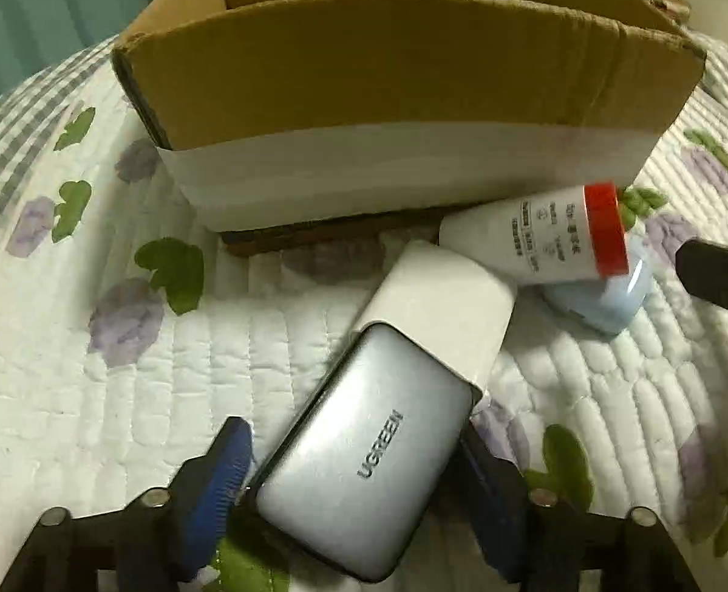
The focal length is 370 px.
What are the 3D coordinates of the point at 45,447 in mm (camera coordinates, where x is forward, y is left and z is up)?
(94, 120, -54)

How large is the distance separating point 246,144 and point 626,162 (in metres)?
0.16

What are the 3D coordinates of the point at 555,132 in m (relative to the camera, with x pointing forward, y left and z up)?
(0.114, -0.070, 0.061)

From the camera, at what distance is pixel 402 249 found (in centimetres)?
14.7

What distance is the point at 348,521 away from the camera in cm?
7.6

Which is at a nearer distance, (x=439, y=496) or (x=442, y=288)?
(x=439, y=496)

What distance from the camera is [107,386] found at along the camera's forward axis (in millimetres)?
115

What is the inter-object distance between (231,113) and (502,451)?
0.449 feet

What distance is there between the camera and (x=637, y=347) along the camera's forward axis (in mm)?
127

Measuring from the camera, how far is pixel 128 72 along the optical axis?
0.07 metres

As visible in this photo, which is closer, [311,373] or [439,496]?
[439,496]

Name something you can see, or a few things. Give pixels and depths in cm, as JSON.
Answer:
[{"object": "grey UGREEN charger", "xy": [362, 460], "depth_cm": 8.4}, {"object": "red cap", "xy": [607, 229], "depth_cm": 10.7}, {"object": "pale blue case", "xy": [605, 302], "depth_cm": 12.8}, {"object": "cardboard box", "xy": [398, 95], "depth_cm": 9.7}]

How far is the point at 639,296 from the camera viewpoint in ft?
0.43

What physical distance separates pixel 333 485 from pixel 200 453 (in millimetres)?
51

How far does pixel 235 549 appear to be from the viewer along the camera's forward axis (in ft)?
0.28

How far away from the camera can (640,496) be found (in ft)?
0.31

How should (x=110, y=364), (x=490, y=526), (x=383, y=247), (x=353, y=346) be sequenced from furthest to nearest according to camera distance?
(x=383, y=247), (x=110, y=364), (x=353, y=346), (x=490, y=526)

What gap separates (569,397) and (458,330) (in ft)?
0.17
